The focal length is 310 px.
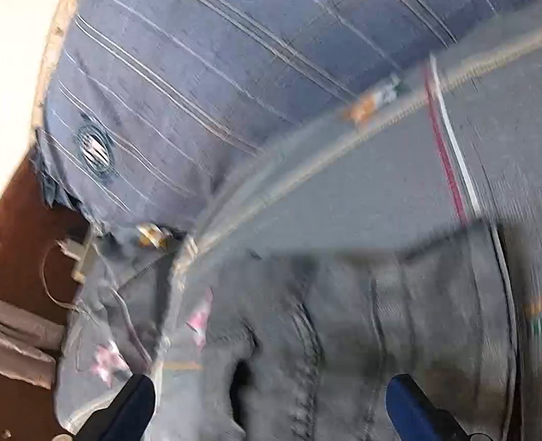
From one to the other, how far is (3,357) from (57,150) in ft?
1.69

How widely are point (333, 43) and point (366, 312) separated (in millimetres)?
335

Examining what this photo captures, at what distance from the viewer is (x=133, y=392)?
8.1 cm

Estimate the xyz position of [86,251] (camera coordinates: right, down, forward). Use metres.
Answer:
(-0.452, 0.056, 0.675)

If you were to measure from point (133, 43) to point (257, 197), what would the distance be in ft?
1.10

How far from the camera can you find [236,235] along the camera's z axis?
1.230ft

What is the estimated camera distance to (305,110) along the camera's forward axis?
1.403 feet

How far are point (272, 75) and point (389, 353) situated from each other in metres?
0.38

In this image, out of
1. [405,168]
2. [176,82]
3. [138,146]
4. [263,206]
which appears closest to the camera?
[405,168]

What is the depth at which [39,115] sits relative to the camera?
0.55 metres

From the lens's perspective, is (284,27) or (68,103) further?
(68,103)

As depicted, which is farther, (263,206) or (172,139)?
(172,139)

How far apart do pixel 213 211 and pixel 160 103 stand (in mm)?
209

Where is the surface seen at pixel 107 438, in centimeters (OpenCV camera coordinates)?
(-4.4, 5.5, 5.9)

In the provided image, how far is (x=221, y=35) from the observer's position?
0.37 metres

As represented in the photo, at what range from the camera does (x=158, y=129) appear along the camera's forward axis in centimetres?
52.2

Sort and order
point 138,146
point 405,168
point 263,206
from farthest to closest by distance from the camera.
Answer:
point 138,146 > point 263,206 > point 405,168

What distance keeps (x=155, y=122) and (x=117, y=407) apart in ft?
1.71

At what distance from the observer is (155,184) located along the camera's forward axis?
0.59 metres

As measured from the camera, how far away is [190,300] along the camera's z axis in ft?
1.41

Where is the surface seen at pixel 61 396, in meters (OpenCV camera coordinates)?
(-0.458, 0.351, 0.483)

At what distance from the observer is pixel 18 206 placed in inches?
25.58
